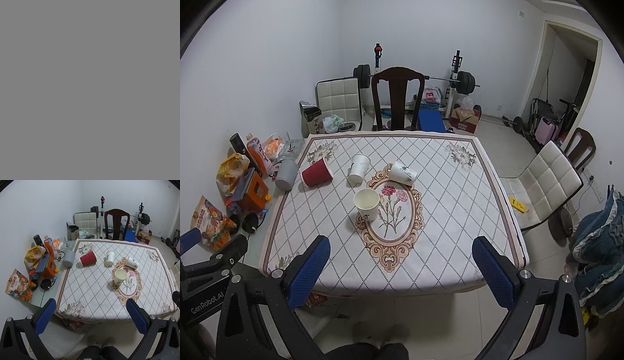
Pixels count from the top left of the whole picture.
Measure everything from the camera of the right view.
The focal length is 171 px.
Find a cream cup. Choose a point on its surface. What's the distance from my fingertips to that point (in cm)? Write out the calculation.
Where the fingertips would meet: at (402, 235), depth: about 12.9 cm
Cream cup: at (367, 203), depth: about 48.1 cm
Forward = object depth - fingertip depth = 48.1 - 12.9 = 35.2 cm
Right of the fingertips: about -9.8 cm
Down from the fingertips: about 0.9 cm
Straight-line distance = sqrt(forward^2 + right^2 + down^2) = sqrt(35.2^2 + (-9.8)^2 + 0.9^2) = 36.5 cm
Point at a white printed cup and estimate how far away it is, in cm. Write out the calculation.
Position in the image: (402, 173)
Opposite edges: (390, 169), (416, 177)
Size in pixels = sqrt((416 - 390)^2 + (177 - 169)^2) = 27 px
Physical size: about 9.3 cm
Depth = focal length * physical size / size in pixels = 171 * 9.3 / 27 = 58.9 cm
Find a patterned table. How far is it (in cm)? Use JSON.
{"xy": [458, 221], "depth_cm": 54.2}
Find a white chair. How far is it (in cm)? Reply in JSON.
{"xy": [546, 183], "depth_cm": 82.4}
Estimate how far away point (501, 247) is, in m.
0.480
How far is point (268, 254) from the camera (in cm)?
41.9
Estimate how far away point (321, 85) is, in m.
1.222
